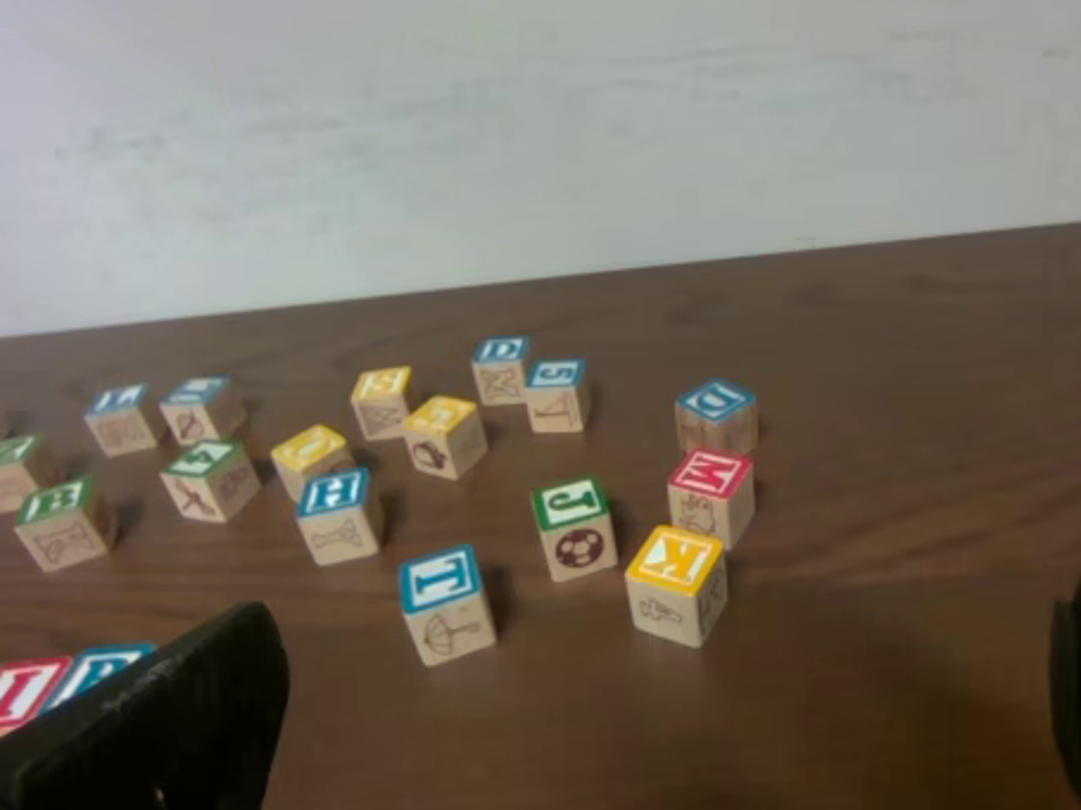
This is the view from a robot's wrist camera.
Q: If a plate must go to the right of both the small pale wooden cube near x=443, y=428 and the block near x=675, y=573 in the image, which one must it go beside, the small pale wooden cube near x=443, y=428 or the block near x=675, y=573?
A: The block.
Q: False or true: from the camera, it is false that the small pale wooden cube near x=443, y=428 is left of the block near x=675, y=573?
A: False.
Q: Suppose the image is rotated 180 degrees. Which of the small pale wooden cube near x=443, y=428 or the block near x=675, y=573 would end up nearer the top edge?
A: The block.
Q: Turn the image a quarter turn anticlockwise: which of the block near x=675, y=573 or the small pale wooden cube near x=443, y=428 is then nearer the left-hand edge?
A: The small pale wooden cube.
